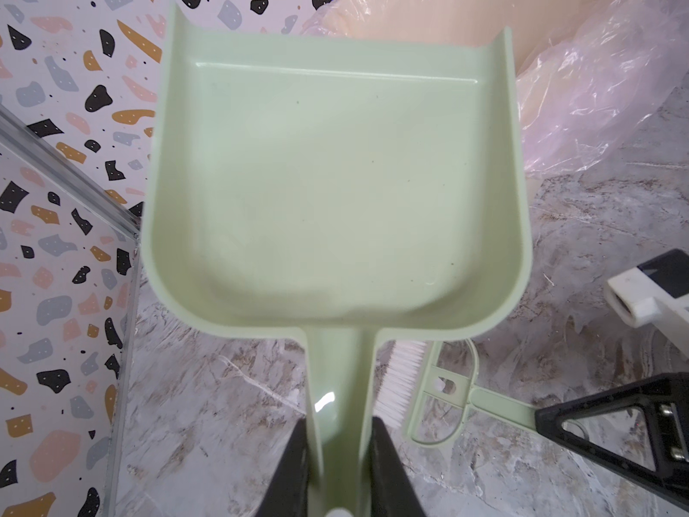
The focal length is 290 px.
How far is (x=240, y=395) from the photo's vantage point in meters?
0.386

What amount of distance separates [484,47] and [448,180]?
5.2 centimetres

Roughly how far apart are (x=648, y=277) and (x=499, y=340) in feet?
0.562

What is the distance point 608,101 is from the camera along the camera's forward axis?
7.29 inches

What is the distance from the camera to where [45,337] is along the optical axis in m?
0.406

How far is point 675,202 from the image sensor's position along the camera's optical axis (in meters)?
0.399

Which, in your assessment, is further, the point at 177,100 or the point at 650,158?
the point at 650,158

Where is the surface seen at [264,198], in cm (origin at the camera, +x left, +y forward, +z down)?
(3.1, 11.2, -2.1)

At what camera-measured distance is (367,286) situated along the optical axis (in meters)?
0.110

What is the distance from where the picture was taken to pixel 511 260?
0.096 meters

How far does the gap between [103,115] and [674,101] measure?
2.985 feet

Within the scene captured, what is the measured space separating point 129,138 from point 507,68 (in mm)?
613

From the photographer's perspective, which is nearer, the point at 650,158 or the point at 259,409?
the point at 259,409

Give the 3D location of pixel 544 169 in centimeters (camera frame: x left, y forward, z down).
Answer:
(-13.2, 19.9, -5.4)

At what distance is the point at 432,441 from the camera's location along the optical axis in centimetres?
31.9

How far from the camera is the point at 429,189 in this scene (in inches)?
4.61

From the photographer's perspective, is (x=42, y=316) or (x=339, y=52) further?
(x=42, y=316)
